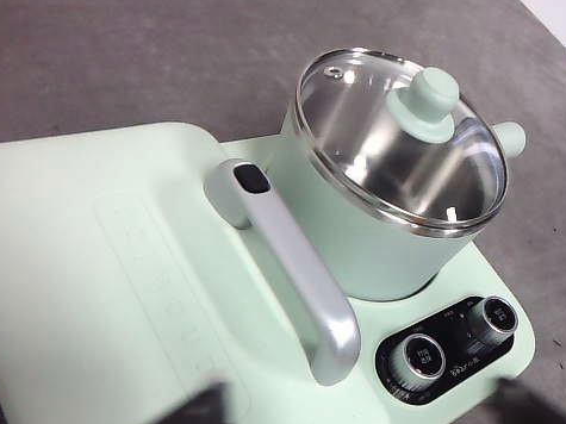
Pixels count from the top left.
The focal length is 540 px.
(1) With x growing to the right, is centre_x minus the lid's x less than zero?
A) no
B) yes
Solution: B
(2) Would someone be mistaken to describe the mint-green knob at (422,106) as smaller than the lid?
A) no
B) yes
Solution: A
(3) Suppose the lid and the mint-green knob traded containers that were each made to measure. Which would end up not fitting, the mint-green knob or the lid?
A) the lid
B) the mint-green knob
Solution: A
